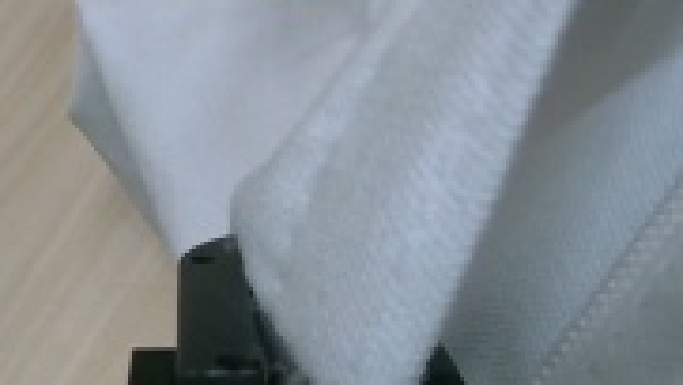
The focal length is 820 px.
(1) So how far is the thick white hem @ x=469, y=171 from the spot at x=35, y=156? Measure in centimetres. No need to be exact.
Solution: 23 cm
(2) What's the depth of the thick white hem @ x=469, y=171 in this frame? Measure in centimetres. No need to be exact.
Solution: 8 cm
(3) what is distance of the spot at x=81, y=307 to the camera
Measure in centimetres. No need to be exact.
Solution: 27 cm
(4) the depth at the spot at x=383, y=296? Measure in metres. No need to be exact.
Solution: 0.08 m
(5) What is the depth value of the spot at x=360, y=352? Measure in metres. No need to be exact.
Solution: 0.08 m
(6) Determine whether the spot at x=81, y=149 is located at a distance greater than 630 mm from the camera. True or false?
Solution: false
